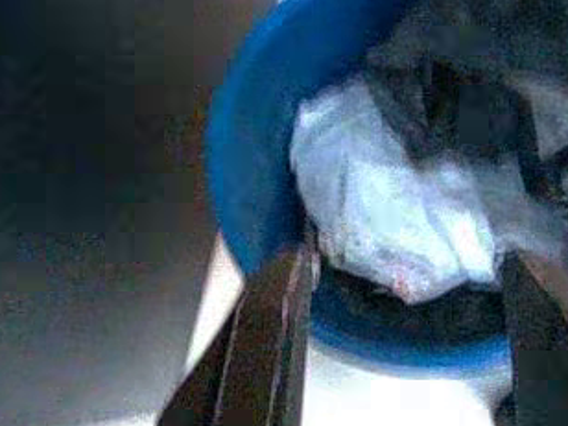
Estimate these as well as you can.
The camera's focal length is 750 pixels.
Please tell me the depth of point 452,174 as seen from the camera. (Unit: cm) No need to be exact.
=> 55 centimeters.
For the log: distance between point 388,26 and point 358,170? (Unit: cm) No need to be exact.
=> Approximately 11 centimeters.
How far away from the viewer does point 187,393 sit? (Unit: cm) No need to be exact.
=> Somewhere near 8 centimeters.
Is it the case that point 358,170 lies farther from the camera than point 236,321? Yes or no?
=> yes
What distance separates point 430,308 from the camera? (Unit: cm) No need to be exact.
=> 56 centimeters or so.
How far away from the viewer does point 388,26 sit? (Unit: cm) No need to be exact.
=> 55 centimeters or so.
Distance, point 430,308 to point 452,174? (Unit: cm) No need to be exact.
=> That's roughly 10 centimeters.
